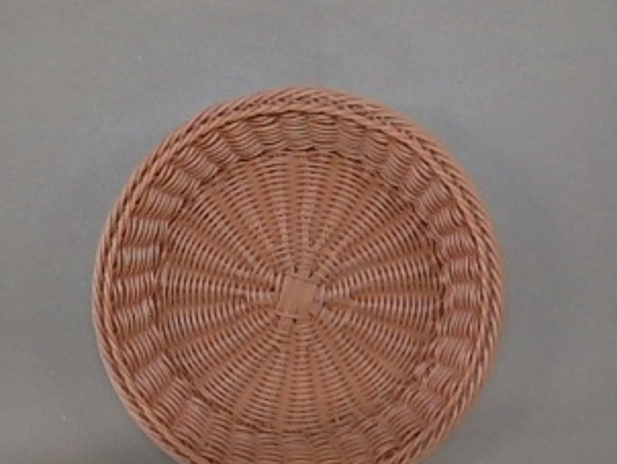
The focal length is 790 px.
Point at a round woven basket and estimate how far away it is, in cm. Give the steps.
Location: (301, 270)
Edge pixels: (95, 293), (501, 293)
Span in pixels = 501 − 95 = 406 px
True span ≈ 28.8 cm
Depth = focal length × true span ÷ span in pixels = 790 × 28.8 ÷ 406 = 56.0 cm
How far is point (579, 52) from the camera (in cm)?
59.7
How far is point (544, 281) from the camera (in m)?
0.617
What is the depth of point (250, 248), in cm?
59.9
